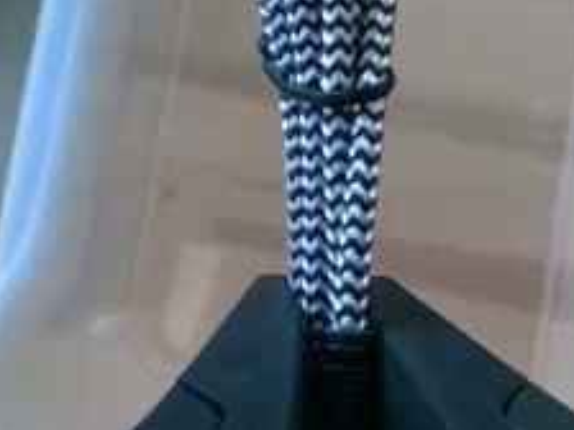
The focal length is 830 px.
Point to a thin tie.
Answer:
(331, 88)

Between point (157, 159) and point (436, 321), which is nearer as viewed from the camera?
point (436, 321)

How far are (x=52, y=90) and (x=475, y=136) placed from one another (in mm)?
122

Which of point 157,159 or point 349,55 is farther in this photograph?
point 157,159

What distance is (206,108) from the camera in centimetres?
24.6

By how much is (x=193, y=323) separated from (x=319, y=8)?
0.171 metres

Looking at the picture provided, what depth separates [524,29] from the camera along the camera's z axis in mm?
236

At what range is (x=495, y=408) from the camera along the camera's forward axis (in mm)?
71

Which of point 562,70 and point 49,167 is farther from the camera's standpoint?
point 562,70

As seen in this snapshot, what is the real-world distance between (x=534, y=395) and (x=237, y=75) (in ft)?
0.602

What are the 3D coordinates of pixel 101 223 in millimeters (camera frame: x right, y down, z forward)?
(-55, 2, 246)

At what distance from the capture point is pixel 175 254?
24.5 cm

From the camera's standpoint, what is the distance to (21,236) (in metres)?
0.170

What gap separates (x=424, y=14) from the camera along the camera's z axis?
0.239 metres

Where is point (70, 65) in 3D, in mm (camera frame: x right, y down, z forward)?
(-46, -32, 172)

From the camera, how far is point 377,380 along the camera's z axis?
0.286 ft

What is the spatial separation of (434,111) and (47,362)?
5.33 inches

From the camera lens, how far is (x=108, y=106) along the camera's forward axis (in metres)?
0.242
